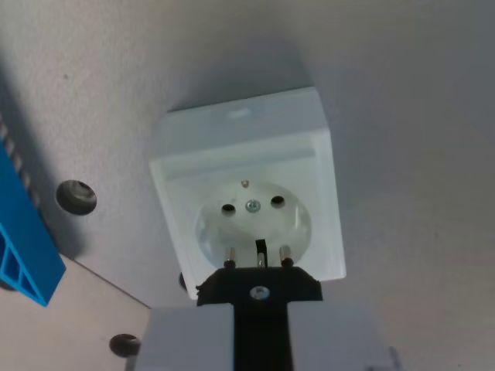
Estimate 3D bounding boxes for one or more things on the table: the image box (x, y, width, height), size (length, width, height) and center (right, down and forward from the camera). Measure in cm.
1. white power socket: [150, 88, 196, 211], [5.8, 5.6, 5.0], [0.2, 0.0, 18.2] cm

